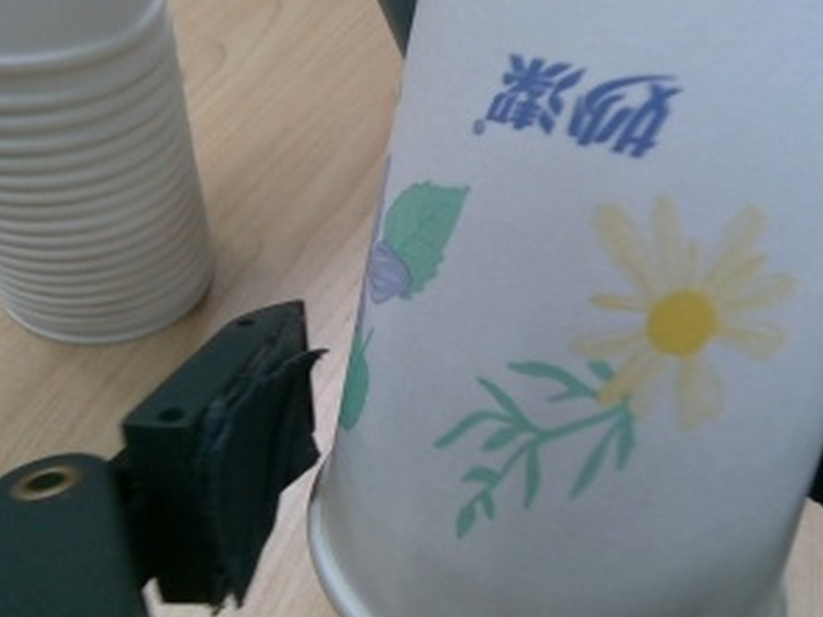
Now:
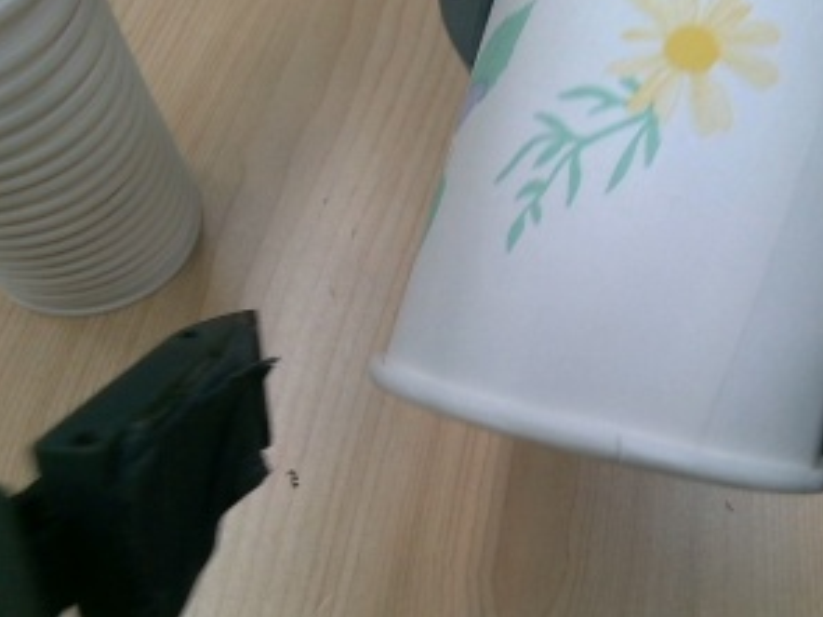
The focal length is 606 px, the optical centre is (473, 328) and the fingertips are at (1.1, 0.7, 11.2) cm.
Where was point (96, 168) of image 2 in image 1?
[128, 202]
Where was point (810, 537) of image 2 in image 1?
out of view
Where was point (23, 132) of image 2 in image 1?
[76, 154]
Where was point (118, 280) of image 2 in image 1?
[118, 314]
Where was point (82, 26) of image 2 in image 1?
[153, 84]
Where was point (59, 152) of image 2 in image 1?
[104, 178]
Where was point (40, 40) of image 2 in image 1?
[114, 84]
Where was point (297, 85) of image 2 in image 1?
[327, 187]
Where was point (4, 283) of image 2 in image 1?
[6, 293]
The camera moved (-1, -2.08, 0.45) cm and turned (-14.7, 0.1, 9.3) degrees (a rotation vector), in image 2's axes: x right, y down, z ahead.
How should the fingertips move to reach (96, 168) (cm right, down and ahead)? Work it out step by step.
Same point in image 1: (128, 202)
Lens distortion: small
With the camera's turn undone = (128, 202) rotated by (14.7, -0.1, -9.3) degrees = (69, 92)
Shift in y = 92 − 168 = -76 px
Pixels from centre = 92 − 328 = -236 px
Depth = (focal length × move down − pixels from centre × move ahead) ÷ shift = (606 × (-2.08) − (-236) × 0.45) ÷ (-76) = (-1260.48 − (-106.2)) ÷ (-76) = -1154.28 ÷ (-76) = 15.2 cm
Right of the camera = (x − centre x) × depth ÷ focal length = (96 − 473) × 15.2 ÷ 606 = -9.5 cm
Down from the camera = (y − centre y) × depth ÷ focal length = (168 − 328) × 15.2 ÷ 606 = -4.0 cm
From the fingertips = (right, down, depth) − fingertips = (-9.5, -4.0, 15.2) − (1.1, 0.7, 11.2) = (-10.6, -4.7, 4.0) cm
Would the fingertips close on that exact spot? no
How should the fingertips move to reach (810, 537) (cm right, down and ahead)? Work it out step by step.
Same point in image 1: out of view, so can't triangulate
Depth ≈ 19.8 cm
Right of the camera = (x − centre x) × depth ÷ focal length = (810 − 473) × 19.8 ÷ 606 = 11.0 cm
Down from the camera = (y − centre y) × depth ÷ focal length = (537 − 328) × 19.8 ÷ 606 = 6.8 cm
From the fingertips = (right, down, depth) − fingertips = (11.0, 6.8, 19.8) − (1.1, 0.7, 11.2) = (9.9, 6.1, 8.6) cm
Would the fingertips close on that exact spot? no
